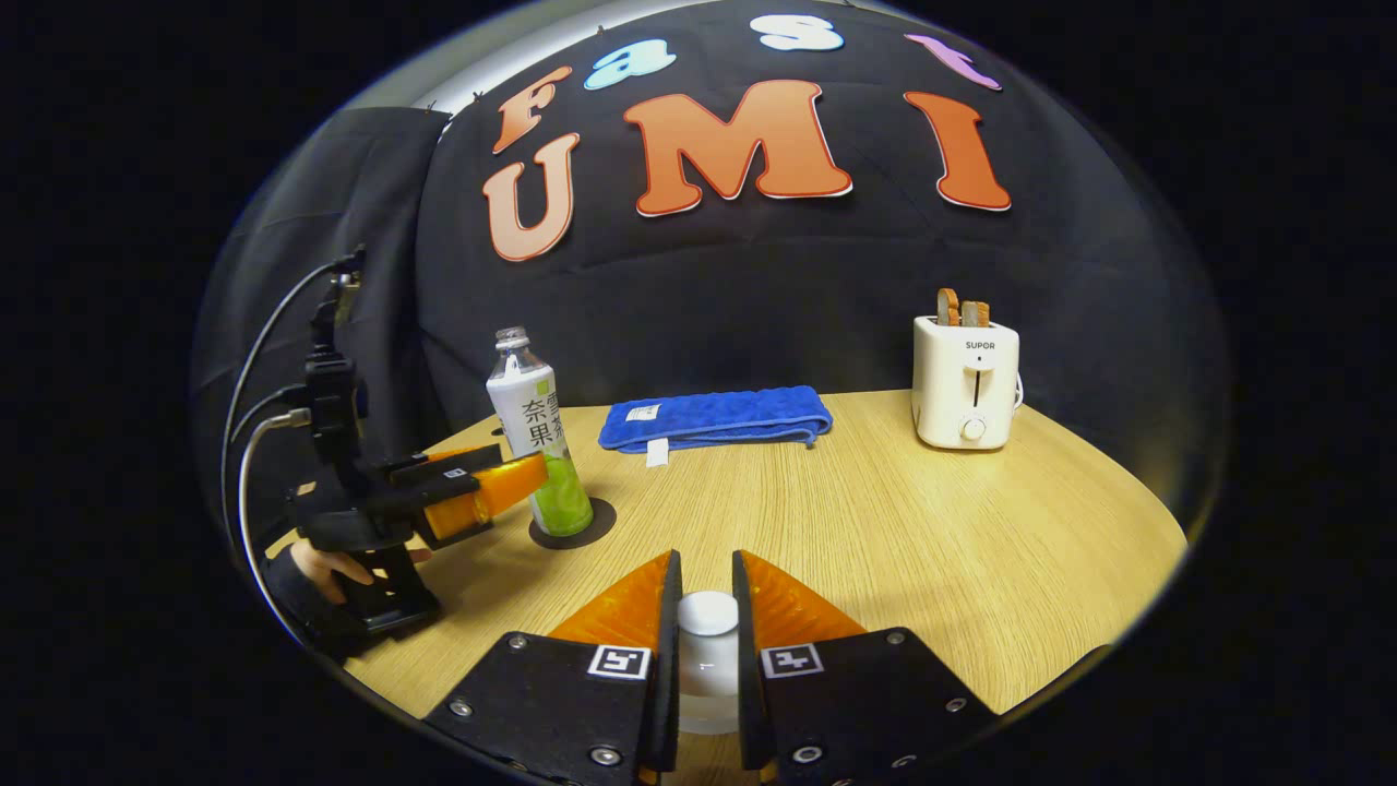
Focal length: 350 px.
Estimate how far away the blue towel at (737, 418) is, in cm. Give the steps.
Actual span ~ 39.0 cm
Opposite edges: (605, 424), (828, 414)
Span in pixels = sqrt((828 - 605)**2 + (424 - 414)**2) = 223 px
Depth = focal length * actual span / span in pixels = 350 * 39.0 / 223 = 61.2 cm
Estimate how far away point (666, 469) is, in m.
0.470
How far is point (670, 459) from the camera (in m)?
0.506
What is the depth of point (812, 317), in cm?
61.5
